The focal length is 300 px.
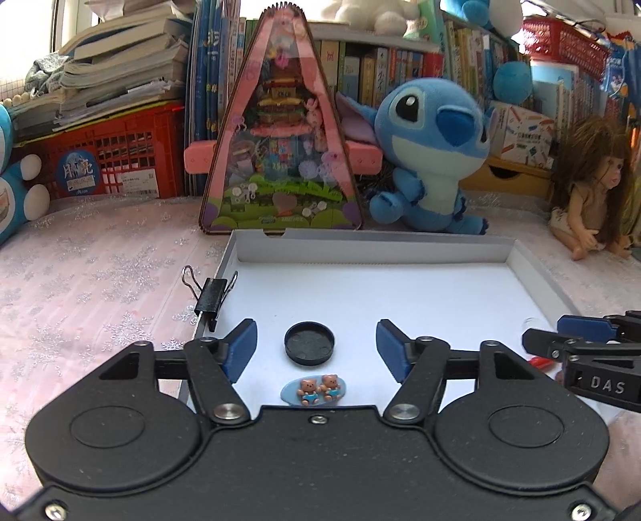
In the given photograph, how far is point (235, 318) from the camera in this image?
21.1 cm

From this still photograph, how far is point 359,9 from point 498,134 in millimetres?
295

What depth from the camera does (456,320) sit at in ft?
0.730

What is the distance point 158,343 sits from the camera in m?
0.183

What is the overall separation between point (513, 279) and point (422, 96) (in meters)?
0.218

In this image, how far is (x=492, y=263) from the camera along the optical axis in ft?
0.958

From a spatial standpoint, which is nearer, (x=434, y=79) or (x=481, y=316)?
(x=481, y=316)

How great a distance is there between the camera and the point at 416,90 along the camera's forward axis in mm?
279

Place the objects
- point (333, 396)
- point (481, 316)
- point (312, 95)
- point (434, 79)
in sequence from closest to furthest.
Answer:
point (333, 396)
point (481, 316)
point (312, 95)
point (434, 79)

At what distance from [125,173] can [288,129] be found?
256mm

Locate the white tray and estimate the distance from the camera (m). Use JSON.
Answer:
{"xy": [441, 289], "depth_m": 0.255}

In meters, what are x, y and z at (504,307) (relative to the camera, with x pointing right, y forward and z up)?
(0.172, 0.236, -0.051)

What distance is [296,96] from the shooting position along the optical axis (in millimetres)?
265

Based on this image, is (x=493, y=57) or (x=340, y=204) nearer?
(x=340, y=204)

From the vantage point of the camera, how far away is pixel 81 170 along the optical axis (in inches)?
13.58

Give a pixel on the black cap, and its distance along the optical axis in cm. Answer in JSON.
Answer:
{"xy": [309, 344], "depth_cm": 19.3}

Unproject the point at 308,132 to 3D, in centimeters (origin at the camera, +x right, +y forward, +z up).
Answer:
(-1.1, 28.7, 12.2)

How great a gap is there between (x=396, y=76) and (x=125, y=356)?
449mm

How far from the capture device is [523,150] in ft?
1.314
